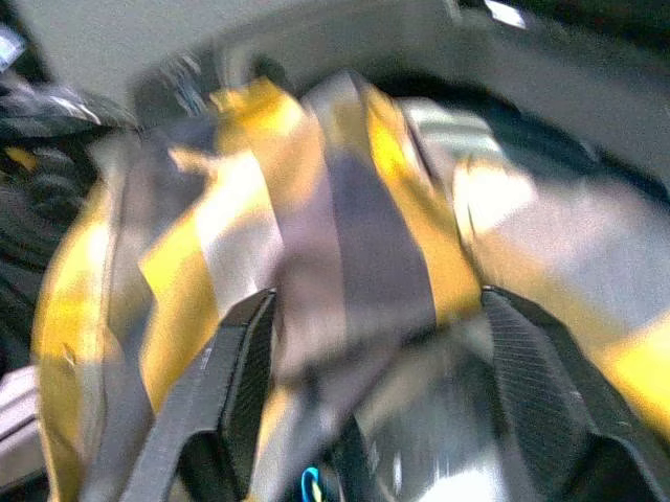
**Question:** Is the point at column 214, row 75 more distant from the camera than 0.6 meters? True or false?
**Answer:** false

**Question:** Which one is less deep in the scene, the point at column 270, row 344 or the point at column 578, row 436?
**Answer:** the point at column 578, row 436

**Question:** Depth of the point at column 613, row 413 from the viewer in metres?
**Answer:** approximately 0.070 meters

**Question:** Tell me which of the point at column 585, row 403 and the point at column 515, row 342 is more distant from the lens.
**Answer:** the point at column 515, row 342

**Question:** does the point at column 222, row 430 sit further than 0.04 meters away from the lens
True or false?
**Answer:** true

